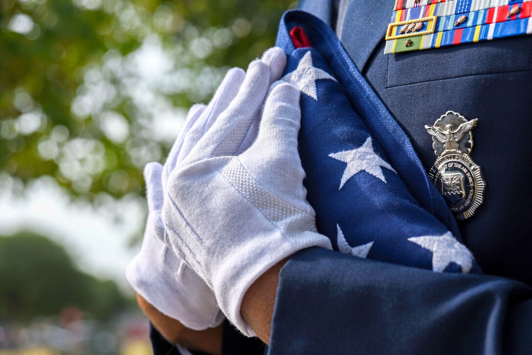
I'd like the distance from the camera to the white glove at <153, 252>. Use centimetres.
Around 73.2 cm.
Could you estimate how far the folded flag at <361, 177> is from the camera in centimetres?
Around 61.3 cm.
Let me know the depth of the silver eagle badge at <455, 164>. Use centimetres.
Around 62.3 cm.
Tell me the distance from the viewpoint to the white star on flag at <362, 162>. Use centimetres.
Around 61.9 cm.
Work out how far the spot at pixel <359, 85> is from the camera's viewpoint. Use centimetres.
Around 67.8 cm.
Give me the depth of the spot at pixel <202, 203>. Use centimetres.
Around 60.4 cm.
